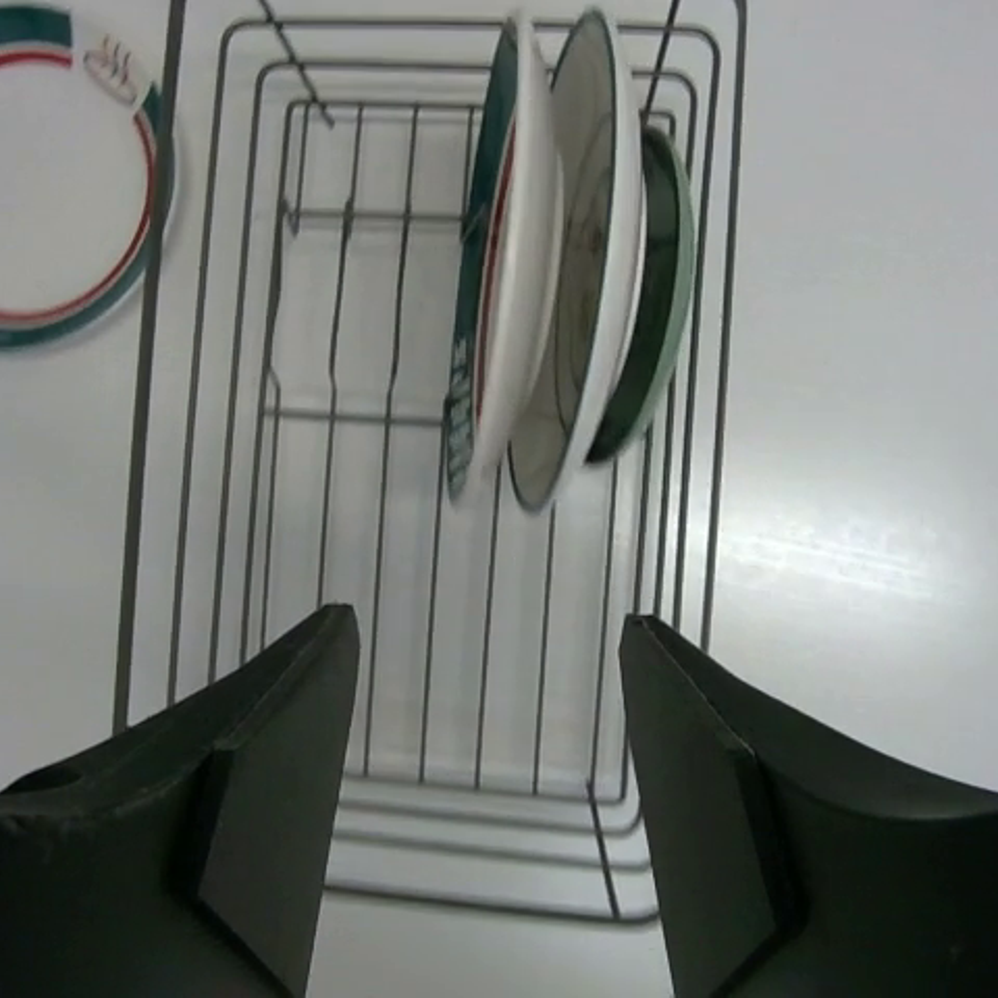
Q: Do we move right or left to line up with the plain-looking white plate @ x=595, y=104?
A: Right
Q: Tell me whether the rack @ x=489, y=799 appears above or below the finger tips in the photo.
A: Below
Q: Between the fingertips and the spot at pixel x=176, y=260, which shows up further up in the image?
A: The spot at pixel x=176, y=260
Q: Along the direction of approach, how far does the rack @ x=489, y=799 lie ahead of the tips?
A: 9.2 cm
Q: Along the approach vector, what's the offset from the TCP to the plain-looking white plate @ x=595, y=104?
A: 20.1 cm
